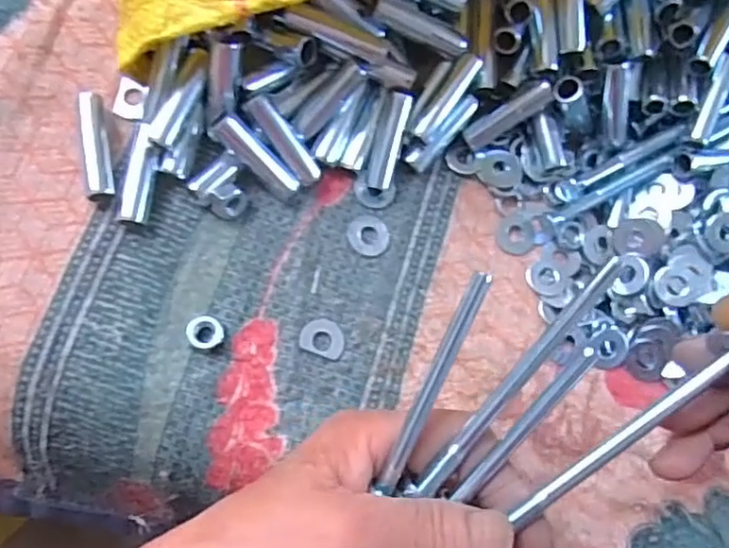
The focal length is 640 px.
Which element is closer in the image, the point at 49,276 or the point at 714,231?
the point at 49,276

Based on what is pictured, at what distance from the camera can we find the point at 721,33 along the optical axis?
28.5cm

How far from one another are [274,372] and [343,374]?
28 mm

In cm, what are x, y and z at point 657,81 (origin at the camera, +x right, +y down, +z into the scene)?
(13.5, -8.9, 29.5)

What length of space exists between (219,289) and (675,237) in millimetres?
206

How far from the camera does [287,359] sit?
0.860 feet

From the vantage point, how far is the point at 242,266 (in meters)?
0.269

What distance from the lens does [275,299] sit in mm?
268

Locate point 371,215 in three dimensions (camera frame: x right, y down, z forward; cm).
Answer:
(0.3, -2.6, 28.6)

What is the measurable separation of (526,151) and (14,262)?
22.1 cm

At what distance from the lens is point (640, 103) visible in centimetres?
29.2

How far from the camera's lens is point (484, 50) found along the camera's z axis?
0.938 feet

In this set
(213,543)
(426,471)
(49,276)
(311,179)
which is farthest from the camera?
(311,179)

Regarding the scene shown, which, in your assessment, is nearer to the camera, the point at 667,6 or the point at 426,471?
the point at 426,471

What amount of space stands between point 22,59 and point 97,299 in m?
0.102

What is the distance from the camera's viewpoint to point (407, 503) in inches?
7.85

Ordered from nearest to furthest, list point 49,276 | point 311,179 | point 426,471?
point 426,471 < point 49,276 < point 311,179

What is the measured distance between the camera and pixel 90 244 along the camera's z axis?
0.255 m

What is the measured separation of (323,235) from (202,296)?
0.057 metres

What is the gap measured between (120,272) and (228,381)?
0.060 metres

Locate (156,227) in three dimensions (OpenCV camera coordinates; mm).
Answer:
(-85, -19, 264)

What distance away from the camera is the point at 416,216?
0.291 m

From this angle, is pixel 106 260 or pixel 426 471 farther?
pixel 106 260
